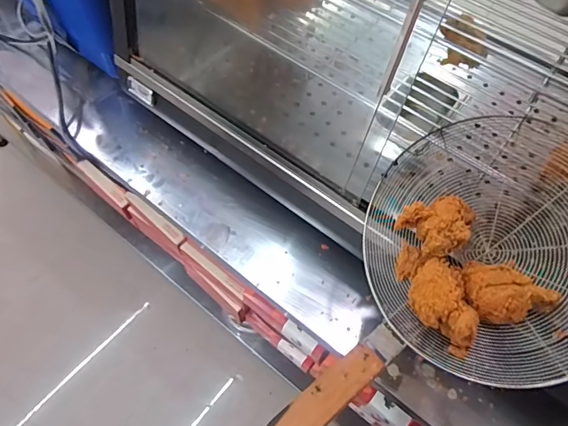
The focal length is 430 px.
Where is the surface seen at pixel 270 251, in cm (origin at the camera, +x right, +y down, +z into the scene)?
(-2.1, 6.1, 70.1)

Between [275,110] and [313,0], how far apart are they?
20.8 centimetres

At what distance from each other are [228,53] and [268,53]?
0.064m

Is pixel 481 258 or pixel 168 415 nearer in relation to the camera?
pixel 481 258

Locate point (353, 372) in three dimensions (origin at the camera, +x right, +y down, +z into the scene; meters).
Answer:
(0.067, 0.154, 0.417)

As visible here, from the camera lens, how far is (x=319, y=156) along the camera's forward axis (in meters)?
0.634

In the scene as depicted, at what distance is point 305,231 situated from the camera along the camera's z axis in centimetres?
71.2

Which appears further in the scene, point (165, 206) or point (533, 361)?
point (165, 206)

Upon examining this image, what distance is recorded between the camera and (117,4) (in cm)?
65.2

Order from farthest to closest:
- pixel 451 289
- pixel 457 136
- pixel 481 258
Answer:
pixel 457 136
pixel 481 258
pixel 451 289

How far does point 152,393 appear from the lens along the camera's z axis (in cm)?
149.6

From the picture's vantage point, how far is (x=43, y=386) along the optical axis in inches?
82.59

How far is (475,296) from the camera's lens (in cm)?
47.9

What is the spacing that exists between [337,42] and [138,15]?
12.68 inches

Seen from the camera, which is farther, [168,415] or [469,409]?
[168,415]

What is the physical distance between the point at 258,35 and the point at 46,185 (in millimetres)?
1482

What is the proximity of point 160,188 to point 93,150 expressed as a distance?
0.541ft

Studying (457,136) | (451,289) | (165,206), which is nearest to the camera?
(451,289)

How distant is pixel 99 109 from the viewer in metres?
0.862

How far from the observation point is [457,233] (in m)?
0.481

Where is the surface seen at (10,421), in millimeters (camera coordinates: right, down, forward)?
(-1266, 966, 2055)

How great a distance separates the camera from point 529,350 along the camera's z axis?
18.01 inches

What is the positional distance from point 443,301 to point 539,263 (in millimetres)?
141
